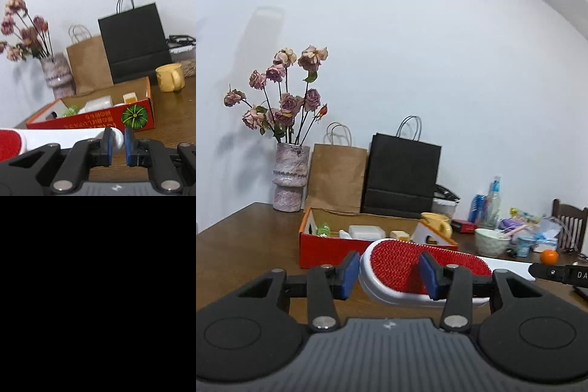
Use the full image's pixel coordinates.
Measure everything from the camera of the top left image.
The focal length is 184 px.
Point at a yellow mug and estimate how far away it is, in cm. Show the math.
Pixel: (169, 77)
Edge pixels: (157, 80), (184, 75)
Size in pixels = sqrt((184 - 157)^2 + (80 - 75)^2) = 27 px
True size ≈ 9.5 cm
Distance from the camera = focal length * true size / size in pixels = 184 * 9.5 / 27 = 64.7 cm
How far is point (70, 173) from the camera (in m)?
0.064
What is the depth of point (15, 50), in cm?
75.0
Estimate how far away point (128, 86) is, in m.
0.608
